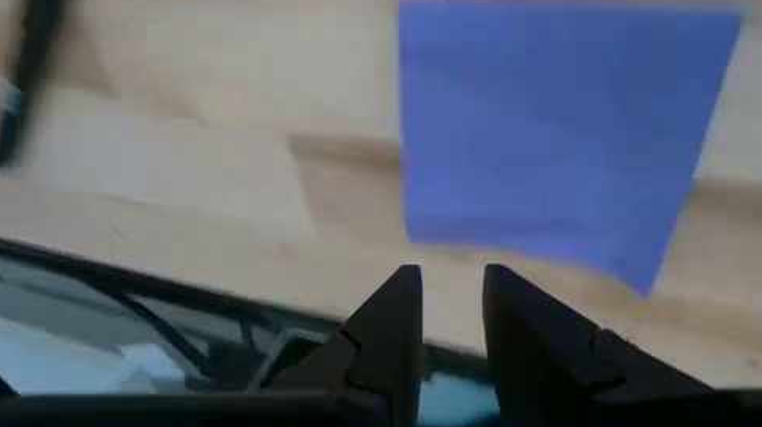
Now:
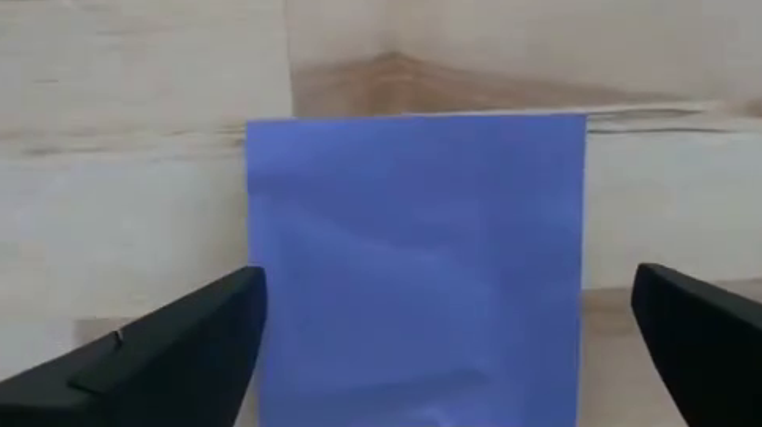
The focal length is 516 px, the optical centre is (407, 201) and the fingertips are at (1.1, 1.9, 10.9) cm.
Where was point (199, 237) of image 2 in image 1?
[367, 83]
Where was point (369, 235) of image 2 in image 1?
[497, 100]
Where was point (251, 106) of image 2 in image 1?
out of view
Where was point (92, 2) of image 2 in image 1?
out of view
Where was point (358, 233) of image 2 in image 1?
[488, 98]
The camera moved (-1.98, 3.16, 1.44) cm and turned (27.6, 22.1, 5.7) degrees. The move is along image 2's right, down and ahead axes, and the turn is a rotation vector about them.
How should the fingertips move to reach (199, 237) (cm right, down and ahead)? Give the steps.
Match in image 1: (367, 83)
Lens distortion: small
Without the rotation = (367, 83) rotated by (-27.6, -22.1, -5.7) degrees = (144, 357)
Disparity in y = 357 - 237 = 120 px
Pixels from centre = 357 - 201 = 156 px
Depth = (focal length * move down - pixels from centre * move ahead) / disparity = (516 * 3.16 - 156 * 1.44) / 120 = (1630.56 - 224.64) / 120 = 1405.92 / 120 = 11.7 cm
Right of the camera = (x - centre x) * depth / focal length = (199 - 407) * 11.7 / 516 = -4.7 cm
Down from the camera = (y - centre y) * depth / focal length = (237 - 201) * 11.7 / 516 = 0.8 cm
From the fingertips = (right, down, depth) - fingertips = (-4.7, 0.8, 11.7) - (1.1, 1.9, 10.9) = (-5.8, -1.1, 0.8) cm
Between the fingers? no
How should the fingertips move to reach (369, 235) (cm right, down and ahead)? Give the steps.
Match in image 1: (497, 100)
Lens distortion: small
Without the rotation = (497, 100) rotated by (-27.6, -22.1, -5.7) degrees = (294, 359)
Disparity in y = 359 - 235 = 124 px
Pixels from centre = 359 - 201 = 158 px
Depth = (focal length * move down - pixels from centre * move ahead) / disparity = (516 * 3.16 - 158 * 1.44) / 124 = (1630.56 - 227.52) / 124 = 1403.04 / 124 = 11.3 cm
Right of the camera = (x - centre x) * depth / focal length = (369 - 407) * 11.3 / 516 = -0.8 cm
Down from the camera = (y - centre y) * depth / focal length = (235 - 201) * 11.3 / 516 = 0.7 cm
From the fingertips = (right, down, depth) - fingertips = (-0.8, 0.7, 11.3) - (1.1, 1.9, 10.9) = (-1.9, -1.2, 0.4) cm
Between the fingers? maybe
